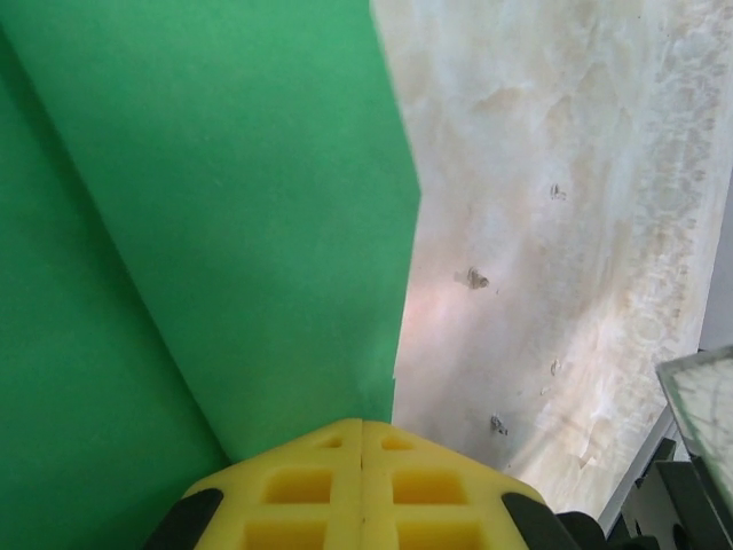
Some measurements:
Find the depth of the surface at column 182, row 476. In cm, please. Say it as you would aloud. Seven centimetres
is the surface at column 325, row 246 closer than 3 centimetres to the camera No
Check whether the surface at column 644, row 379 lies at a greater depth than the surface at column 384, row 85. Yes
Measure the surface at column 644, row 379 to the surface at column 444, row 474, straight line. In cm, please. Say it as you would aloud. Thirty-one centimetres
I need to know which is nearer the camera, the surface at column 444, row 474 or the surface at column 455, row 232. The surface at column 444, row 474
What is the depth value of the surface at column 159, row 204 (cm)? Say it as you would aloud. Six centimetres
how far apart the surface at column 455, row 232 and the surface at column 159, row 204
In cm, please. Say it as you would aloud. Seven centimetres
